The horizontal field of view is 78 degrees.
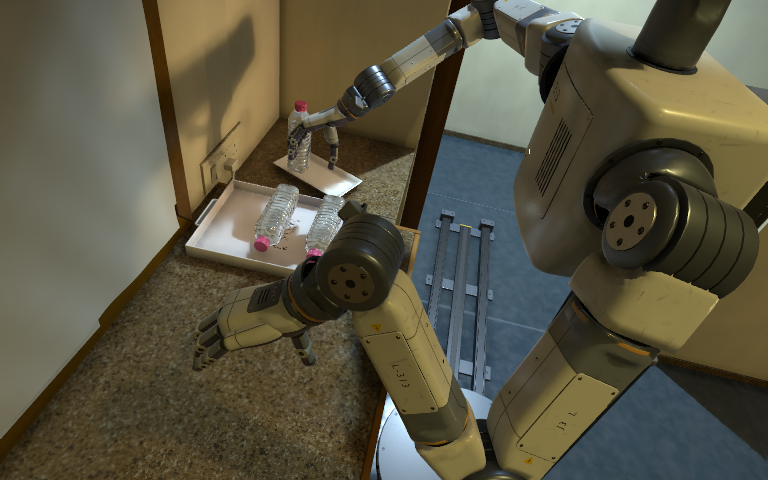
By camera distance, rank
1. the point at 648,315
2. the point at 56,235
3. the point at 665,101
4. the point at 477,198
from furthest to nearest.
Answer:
the point at 477,198 > the point at 56,235 > the point at 665,101 > the point at 648,315

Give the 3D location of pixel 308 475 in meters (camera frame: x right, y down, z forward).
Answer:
(-0.118, 0.368, 0.735)

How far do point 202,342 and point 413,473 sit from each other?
94.0cm

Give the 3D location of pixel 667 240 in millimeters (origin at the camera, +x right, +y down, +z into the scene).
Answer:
(237, 0, 394)

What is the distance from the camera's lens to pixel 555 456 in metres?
0.504

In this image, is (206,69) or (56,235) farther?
(206,69)

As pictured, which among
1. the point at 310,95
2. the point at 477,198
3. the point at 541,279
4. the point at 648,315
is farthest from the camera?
the point at 477,198

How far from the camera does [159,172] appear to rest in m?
0.900

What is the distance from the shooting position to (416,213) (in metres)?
1.867

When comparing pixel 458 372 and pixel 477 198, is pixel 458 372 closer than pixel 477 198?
Yes

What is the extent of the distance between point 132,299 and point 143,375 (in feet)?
0.587

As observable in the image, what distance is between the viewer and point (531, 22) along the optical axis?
81.3 cm

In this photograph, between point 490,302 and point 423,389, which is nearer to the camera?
point 423,389

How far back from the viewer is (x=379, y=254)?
0.403 m

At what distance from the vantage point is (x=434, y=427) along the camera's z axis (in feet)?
1.601

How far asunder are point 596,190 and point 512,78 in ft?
8.459

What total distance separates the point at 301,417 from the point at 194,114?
2.214 ft

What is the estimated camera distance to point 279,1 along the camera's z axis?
1.346 meters

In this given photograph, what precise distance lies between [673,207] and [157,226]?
2.876 ft

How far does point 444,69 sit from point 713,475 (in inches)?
66.22

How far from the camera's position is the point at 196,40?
0.961m

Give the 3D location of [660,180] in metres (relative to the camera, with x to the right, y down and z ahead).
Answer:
(0.253, -0.055, 0.432)

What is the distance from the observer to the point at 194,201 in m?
1.125
